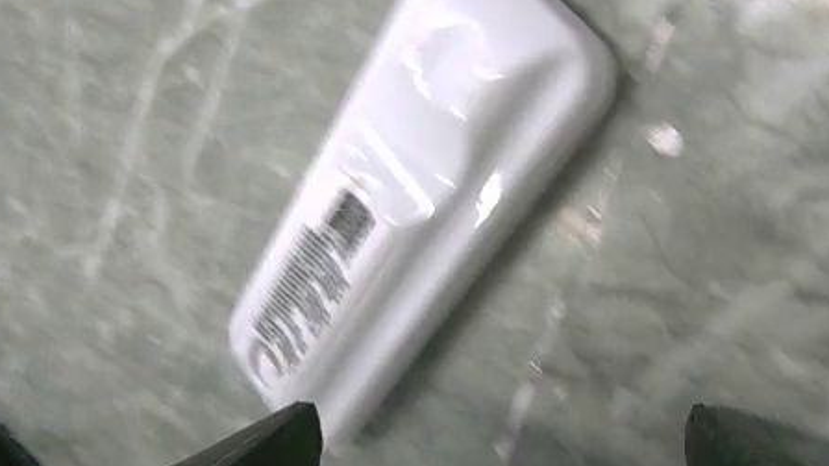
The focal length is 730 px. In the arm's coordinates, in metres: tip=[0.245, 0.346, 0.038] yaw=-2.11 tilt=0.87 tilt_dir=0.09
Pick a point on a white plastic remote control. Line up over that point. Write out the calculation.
White plastic remote control: pixel (485, 82)
Going straight down, the gripper lands at: (565, 393)
Error right in the picture ≈ -0.006 m
Error up in the picture ≈ 0.068 m
Picture right, in the arm's axes = (cos(yaw), sin(yaw)) = (cos(-2.11), sin(-2.11)) = (-0.513, -0.858)
Picture up, in the arm's axes = (-sin(yaw), cos(yaw)) = (0.858, -0.513)
Move = error right × picture right + error up × picture up = -0.006 × (-0.513, -0.858) + 0.068 × (0.858, -0.513) = (0.061, -0.030) m
Target = tip + move = (0.245, 0.346) + (0.061, -0.030) = (0.306, 0.316) m
Length of the move = √(0.061² + (-0.030)²) = 0.068 m
Lined up to begin with (within 0.02 m)? 0.068 ≥ 0.02, so no
